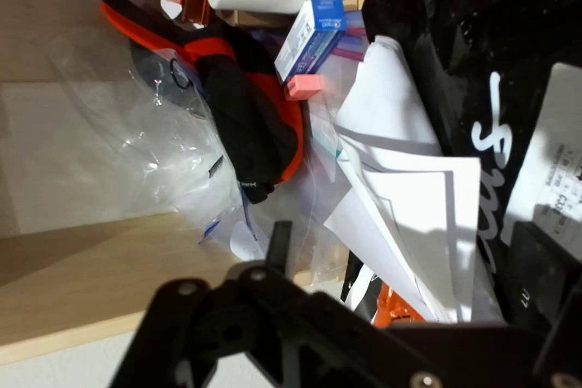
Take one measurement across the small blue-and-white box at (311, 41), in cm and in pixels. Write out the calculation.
Actual size ≈ 4.1 cm
Opposite edges: (291, 29), (330, 53)
Size in pixels = √((330 − 291)² + (53 − 29)²) = 46 px
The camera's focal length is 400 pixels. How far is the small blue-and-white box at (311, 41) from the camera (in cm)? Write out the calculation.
Depth = focal length × actual size / size in pixels = 400 × 4.1 / 46 = 35.7 cm
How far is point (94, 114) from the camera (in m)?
0.45
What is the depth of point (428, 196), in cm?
17.1
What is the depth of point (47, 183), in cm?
51.2
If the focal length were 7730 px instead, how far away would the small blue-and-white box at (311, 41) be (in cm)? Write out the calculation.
Depth = focal length × actual size / size in pixels = 7730 × 4.1 / 46 = 689.0 cm
